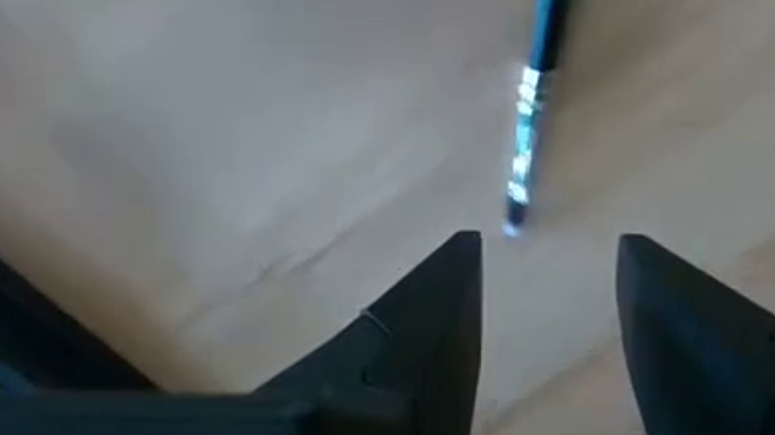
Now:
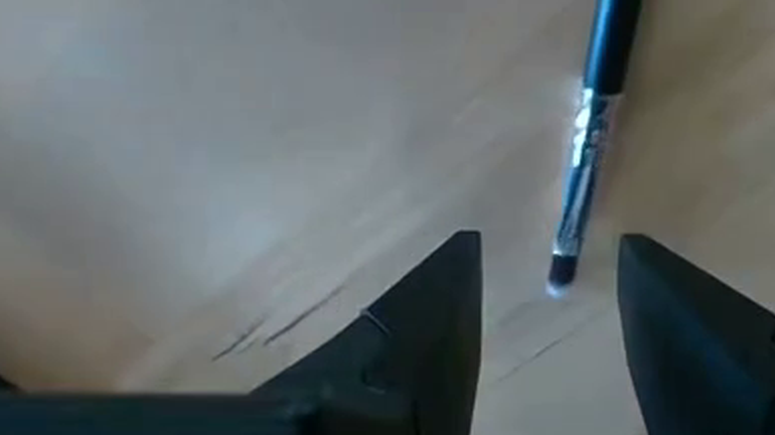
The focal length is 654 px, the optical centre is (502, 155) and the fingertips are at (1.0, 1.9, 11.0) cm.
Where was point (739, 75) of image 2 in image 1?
[647, 65]
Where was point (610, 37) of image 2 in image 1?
[547, 26]
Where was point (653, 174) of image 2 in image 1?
[584, 139]
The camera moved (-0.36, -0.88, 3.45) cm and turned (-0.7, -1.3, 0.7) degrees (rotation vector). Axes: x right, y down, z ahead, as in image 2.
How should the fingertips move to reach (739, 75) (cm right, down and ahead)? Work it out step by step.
Match in image 1: (647, 65)
Lens distortion: small
Corrected for the turn = (647, 65) rotated by (0.7, 1.3, -0.7) degrees = (662, 54)
Parallax in x = 662 - 739 = -77 px
Pixels from centre = 662 - 502 = 160 px
Depth = (focal length * move right - pixels from centre * move ahead) / parallax = (654 * (-0.36) - 160 * 3.45) / (-77) = (-235.44 - 552) / (-77) = -787.44 / (-77) = 10.2 cm
Right of the camera = (x - centre x) * depth / focal length = (739 - 502) * 10.2 / 654 = 3.7 cm
Down from the camera = (y - centre y) * depth / focal length = (75 - 155) * 10.2 / 654 = -1.2 cm
From the fingertips = (right, down, depth) - fingertips = (3.7, -1.2, 10.2) - (1.0, 1.9, 11.0) = (2.7, -3.1, -0.8) cm
Would the fingertips close on that exact spot? no
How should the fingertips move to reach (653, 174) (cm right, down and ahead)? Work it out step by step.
Match in image 1: (584, 139)
Lens distortion: small
Corrected for the turn = (584, 139) rotated by (0.7, 1.3, -0.7) degrees = (599, 130)
Parallax in x = 599 - 653 = -54 px
Pixels from centre = 599 - 502 = 97 px
Depth = (focal length * move right - pixels from centre * move ahead) / parallax = (654 * (-0.36) - 97 * 3.45) / (-54) = (-235.44 - 334.65) / (-54) = -570.09 / (-54) = 10.6 cm
Right of the camera = (x - centre x) * depth / focal length = (653 - 502) * 10.6 / 654 = 2.4 cm
Down from the camera = (y - centre y) * depth / focal length = (174 - 155) * 10.6 / 654 = 0.3 cm
From the fingertips = (right, down, depth) - fingertips = (2.4, 0.3, 10.6) - (1.0, 1.9, 11.0) = (1.4, -1.6, -0.4) cm
Would the fingertips close on that exact spot? maybe
